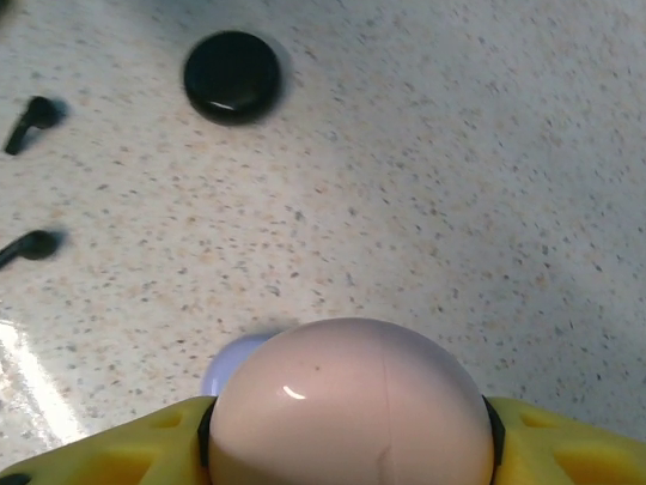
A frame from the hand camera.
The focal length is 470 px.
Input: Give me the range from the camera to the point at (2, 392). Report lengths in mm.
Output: From the viewpoint of this photo, the point at (2, 392) is 210 millimetres away.
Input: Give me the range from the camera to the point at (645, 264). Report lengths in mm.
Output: From the viewpoint of this photo, the point at (645, 264) is 227 millimetres away.
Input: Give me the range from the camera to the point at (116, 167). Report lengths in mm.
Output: From the viewpoint of this photo, the point at (116, 167) is 237 millimetres away.
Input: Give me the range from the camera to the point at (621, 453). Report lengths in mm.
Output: From the viewpoint of this photo, the point at (621, 453) is 64 millimetres away.
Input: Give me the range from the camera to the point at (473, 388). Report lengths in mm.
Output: From the viewpoint of this photo, the point at (473, 388) is 75 millimetres away.
